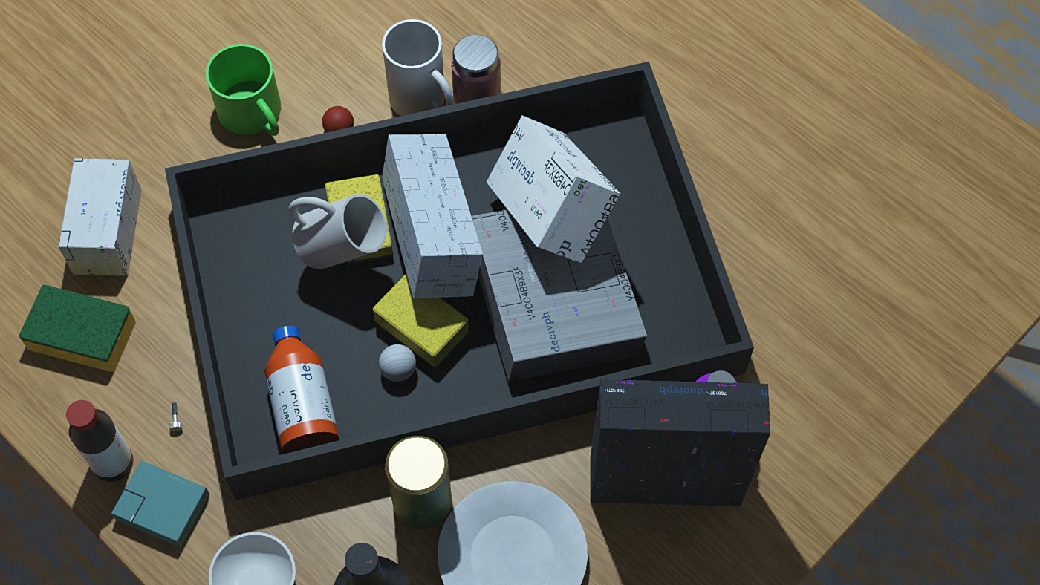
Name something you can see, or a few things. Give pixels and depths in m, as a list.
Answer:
- sponge (421,323): 1.788 m
- bolt (175,422): 1.763 m

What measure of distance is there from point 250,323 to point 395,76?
347mm

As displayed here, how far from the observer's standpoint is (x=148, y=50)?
2008mm

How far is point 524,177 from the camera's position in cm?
180.4

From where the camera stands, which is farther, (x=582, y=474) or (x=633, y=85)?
(x=633, y=85)

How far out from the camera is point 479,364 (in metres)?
1.809

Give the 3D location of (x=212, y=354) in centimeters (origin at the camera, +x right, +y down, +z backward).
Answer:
(-34.9, 7.0, -176.1)

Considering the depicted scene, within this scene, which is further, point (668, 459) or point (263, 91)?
point (263, 91)

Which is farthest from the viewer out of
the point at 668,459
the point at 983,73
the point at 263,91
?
the point at 983,73

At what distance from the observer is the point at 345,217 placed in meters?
1.820

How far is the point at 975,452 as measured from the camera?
267.6 centimetres

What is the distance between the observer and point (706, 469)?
1633 mm

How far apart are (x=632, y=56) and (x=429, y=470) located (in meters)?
0.667

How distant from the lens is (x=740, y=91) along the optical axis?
6.510 ft

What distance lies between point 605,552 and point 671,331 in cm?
28.0

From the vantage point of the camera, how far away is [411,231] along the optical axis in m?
1.759

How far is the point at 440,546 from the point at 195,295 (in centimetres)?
39.9

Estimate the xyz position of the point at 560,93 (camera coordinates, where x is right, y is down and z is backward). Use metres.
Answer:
(0.050, -0.244, -1.905)
